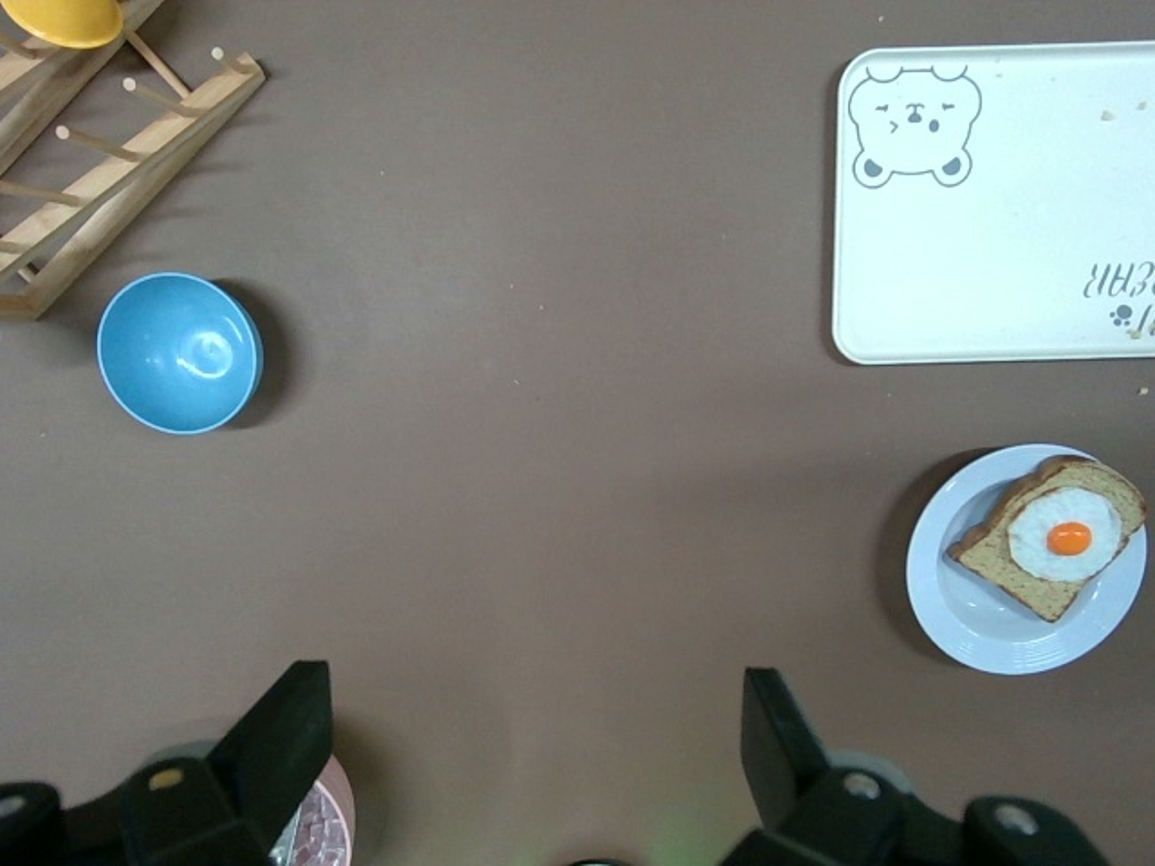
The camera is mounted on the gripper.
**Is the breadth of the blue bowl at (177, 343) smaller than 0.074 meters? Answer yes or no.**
No

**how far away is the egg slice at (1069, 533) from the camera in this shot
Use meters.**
0.586 meters

